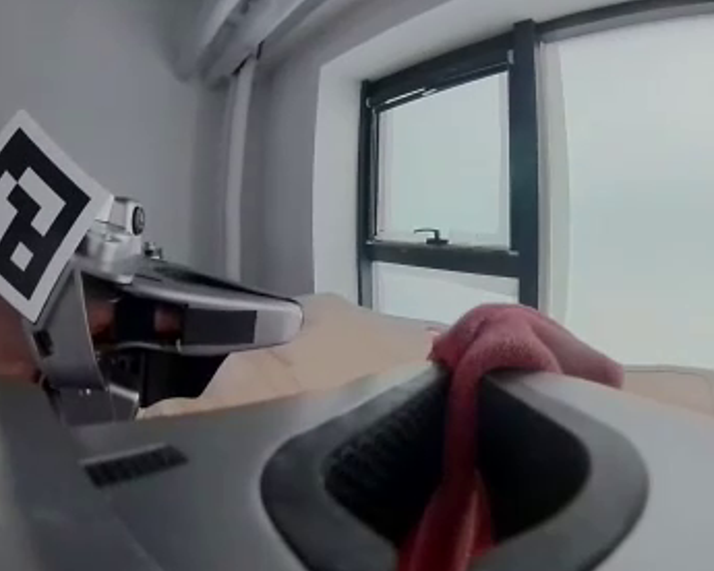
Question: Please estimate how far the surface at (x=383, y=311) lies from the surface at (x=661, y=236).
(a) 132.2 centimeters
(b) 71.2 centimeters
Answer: a

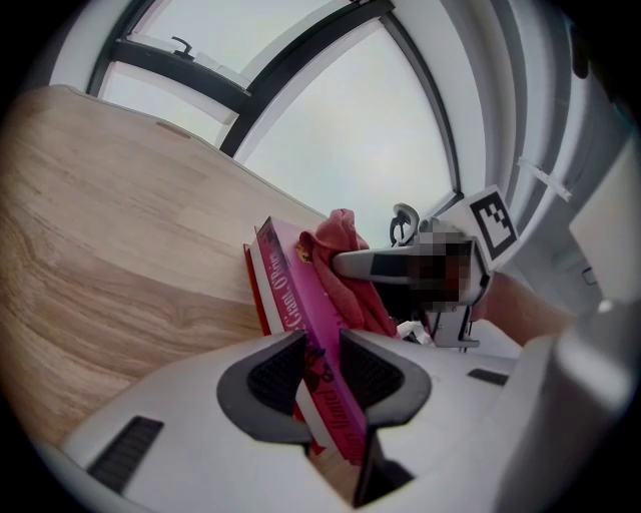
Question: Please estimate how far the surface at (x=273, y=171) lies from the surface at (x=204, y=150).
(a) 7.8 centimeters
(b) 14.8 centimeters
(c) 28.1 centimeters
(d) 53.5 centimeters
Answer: d

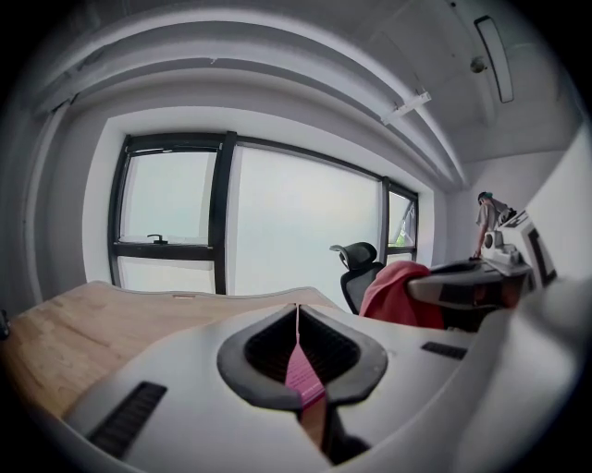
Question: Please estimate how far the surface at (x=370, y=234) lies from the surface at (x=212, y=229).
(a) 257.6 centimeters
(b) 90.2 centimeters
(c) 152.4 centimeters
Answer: c

